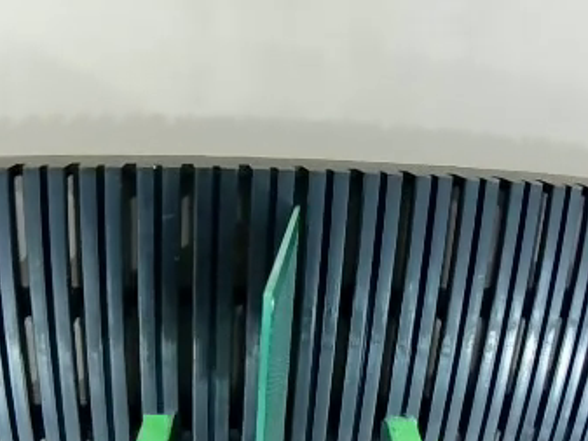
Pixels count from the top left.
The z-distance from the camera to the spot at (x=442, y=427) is 20.4cm.
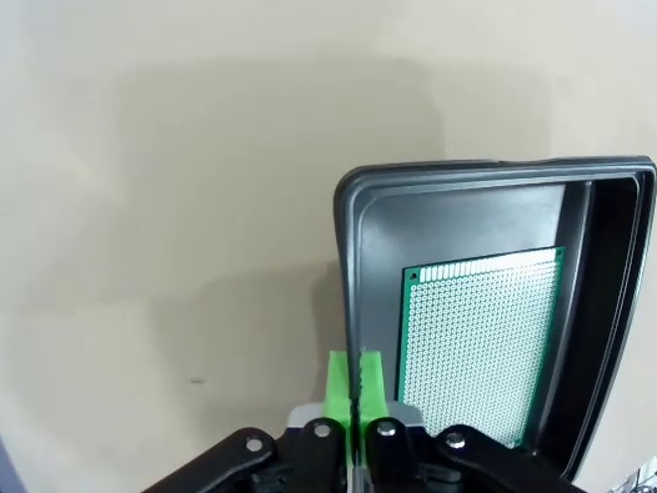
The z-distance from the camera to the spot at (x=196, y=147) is 17.5cm.
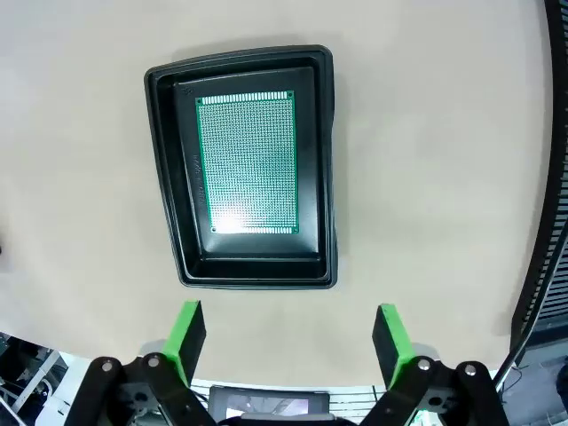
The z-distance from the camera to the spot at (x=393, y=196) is 25.5cm.
